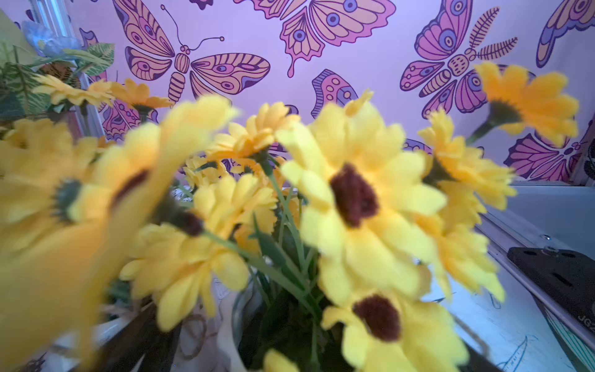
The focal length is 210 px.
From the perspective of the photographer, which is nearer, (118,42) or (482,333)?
(482,333)

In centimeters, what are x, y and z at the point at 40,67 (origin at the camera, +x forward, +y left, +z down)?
(23.0, 27.4, -11.9)

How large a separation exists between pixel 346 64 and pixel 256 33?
17.6cm

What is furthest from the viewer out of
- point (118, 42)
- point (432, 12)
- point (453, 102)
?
point (118, 42)

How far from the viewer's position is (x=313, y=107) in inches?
16.44

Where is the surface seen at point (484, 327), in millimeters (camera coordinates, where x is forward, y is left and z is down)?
(169, -161, 111)

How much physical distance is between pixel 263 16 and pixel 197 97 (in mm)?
195

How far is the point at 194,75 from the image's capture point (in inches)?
16.73

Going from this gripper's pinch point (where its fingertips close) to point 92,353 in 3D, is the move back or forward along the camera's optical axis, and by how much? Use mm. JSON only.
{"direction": "back", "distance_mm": 50}

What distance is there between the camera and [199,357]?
129 millimetres

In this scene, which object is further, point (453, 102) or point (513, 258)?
point (453, 102)

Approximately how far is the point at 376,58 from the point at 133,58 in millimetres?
481

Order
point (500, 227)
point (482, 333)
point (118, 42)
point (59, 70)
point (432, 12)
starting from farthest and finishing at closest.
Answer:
1. point (118, 42)
2. point (432, 12)
3. point (500, 227)
4. point (59, 70)
5. point (482, 333)

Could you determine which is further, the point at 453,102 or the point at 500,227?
the point at 453,102

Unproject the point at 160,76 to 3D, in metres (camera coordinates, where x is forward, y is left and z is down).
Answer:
(0.435, 0.265, -0.206)

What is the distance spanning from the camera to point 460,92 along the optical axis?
372 millimetres

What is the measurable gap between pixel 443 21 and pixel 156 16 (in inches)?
20.18

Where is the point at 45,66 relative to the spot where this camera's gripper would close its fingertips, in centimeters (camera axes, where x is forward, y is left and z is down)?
(13.9, 27.3, -17.3)

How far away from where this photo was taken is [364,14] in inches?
13.92

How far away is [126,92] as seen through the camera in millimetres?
136

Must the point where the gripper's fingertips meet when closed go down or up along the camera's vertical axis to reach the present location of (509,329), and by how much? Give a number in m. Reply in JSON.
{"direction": "down", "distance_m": 0.061}

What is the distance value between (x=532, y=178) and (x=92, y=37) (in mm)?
929

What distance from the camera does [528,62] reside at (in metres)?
0.345

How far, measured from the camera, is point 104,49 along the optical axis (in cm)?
27.2

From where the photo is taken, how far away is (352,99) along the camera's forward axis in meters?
0.401

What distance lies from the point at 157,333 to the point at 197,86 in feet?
1.484

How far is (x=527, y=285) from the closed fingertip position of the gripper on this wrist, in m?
0.261
